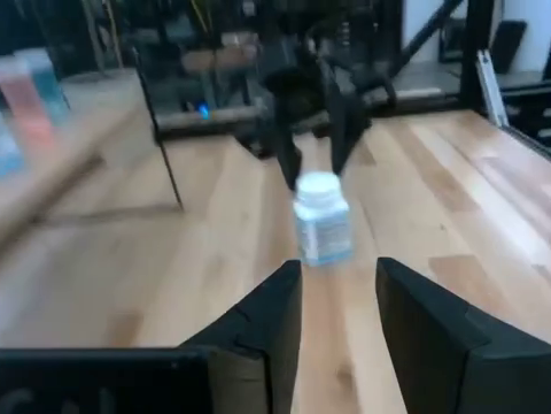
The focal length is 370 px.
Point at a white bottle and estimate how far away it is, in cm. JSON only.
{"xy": [320, 205], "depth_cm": 33.6}
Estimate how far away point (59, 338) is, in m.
0.322
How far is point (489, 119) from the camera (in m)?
0.683
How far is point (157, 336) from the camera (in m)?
0.314
